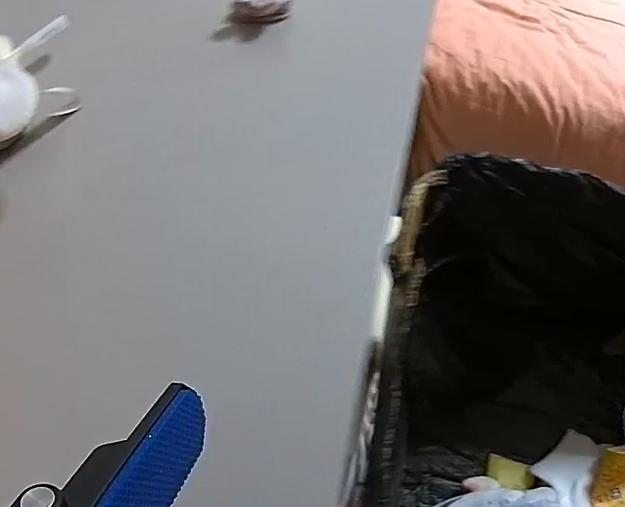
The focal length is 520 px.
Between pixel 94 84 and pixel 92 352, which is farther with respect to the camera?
pixel 94 84

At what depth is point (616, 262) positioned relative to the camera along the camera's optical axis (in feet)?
1.165

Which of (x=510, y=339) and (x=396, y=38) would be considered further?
(x=510, y=339)

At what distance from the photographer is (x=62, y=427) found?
164mm

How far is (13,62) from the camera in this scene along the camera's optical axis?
0.855 feet

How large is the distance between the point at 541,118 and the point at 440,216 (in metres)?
0.514

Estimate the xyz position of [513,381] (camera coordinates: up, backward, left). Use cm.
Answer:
(-12.0, -43.9, -18.1)

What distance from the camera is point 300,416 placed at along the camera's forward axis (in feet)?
0.551

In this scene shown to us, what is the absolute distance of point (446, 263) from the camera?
1.230 feet

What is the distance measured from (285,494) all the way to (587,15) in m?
1.074

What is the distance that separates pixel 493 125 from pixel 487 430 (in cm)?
52.1

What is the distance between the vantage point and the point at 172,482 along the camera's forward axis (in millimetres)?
100

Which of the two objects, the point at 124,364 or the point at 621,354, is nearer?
the point at 124,364

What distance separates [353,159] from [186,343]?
0.364 ft

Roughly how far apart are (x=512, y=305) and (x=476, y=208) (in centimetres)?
11.5

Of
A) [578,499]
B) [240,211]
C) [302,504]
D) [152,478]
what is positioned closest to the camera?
[152,478]

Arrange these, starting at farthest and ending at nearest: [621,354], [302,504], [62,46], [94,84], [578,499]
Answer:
[621,354] → [578,499] → [62,46] → [94,84] → [302,504]

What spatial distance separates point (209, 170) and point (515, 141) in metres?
0.683

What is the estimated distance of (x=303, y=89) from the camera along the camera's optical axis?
0.261 m

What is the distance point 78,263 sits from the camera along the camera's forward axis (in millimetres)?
203

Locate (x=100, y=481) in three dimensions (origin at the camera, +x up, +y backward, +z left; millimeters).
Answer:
(-39, -80, 39)

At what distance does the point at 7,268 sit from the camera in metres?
0.202

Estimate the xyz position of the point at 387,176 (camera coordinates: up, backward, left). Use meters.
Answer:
(0.034, -0.227, -0.033)
